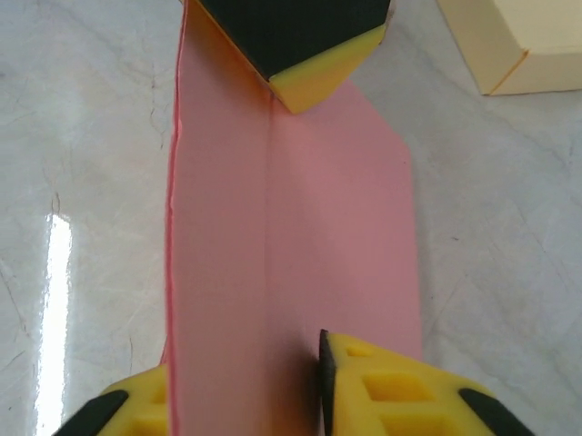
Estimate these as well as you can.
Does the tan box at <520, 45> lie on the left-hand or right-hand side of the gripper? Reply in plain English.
In the photo, the tan box at <520, 45> is found to the right of the gripper.

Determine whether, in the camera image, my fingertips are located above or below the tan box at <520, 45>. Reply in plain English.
The fingertips appear below the tan box at <520, 45> in the camera image.

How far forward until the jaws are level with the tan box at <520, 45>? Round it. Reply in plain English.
The fingertips would draw even with the tan box at <520, 45> after a forward move of 20 centimeters.

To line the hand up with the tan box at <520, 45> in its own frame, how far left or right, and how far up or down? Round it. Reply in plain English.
The sideways and vertical offset from the gripper's axis to the tan box at <520, 45> is 16 centimeters right and 7 centimeters up.

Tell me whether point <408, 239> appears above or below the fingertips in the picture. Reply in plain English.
In the picture, point <408, 239> is above the fingertips.

